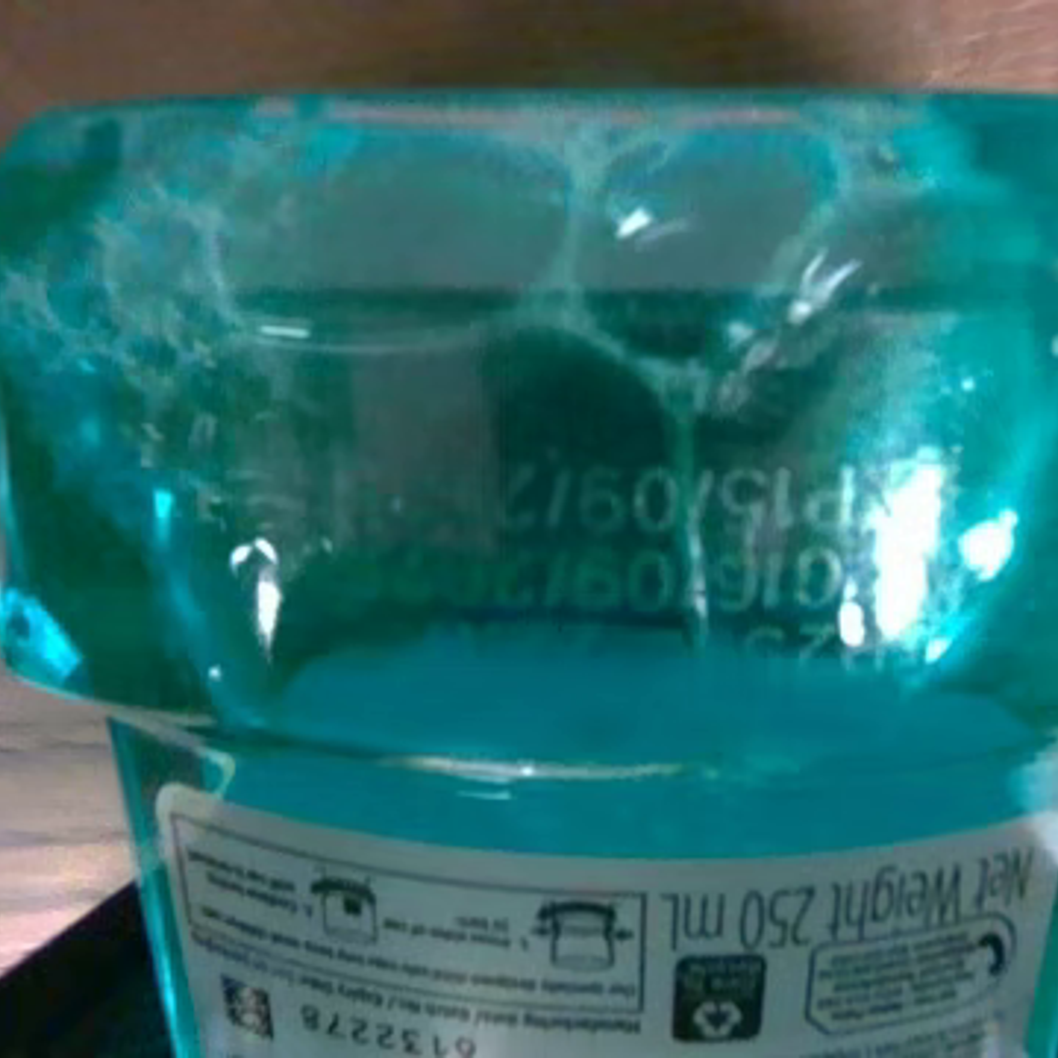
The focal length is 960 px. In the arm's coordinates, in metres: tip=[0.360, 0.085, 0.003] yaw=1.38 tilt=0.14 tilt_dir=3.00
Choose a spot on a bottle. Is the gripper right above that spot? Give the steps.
Bottle: at (621, 471)
Spot straight below the gripper: (602, 816)
Offset right in the image ≈ 0.001 m
Offset up in the image ≈ 0.048 m
Image right, in the arm's axes = (cos(yaw), sin(yaw)) = (cos(1.38), sin(1.38)) = (0.190, 0.982)
Image up, in the arm's axes = (-sin(yaw), cos(yaw)) = (-0.982, 0.190)
Move = offset right * image right + offset up * image up = 0.001 * (0.190, 0.982) + 0.048 * (-0.982, 0.190) = (-0.047, 0.010) m
New position = tip + move = (0.360, 0.085) + (-0.047, 0.010) = (0.313, 0.095) m
Length of the move = sqrt((-0.047)^2 + 0.010^2) = 0.048 m
Lined up (within 0.02 m)? 0.048 >= 0.02, so no
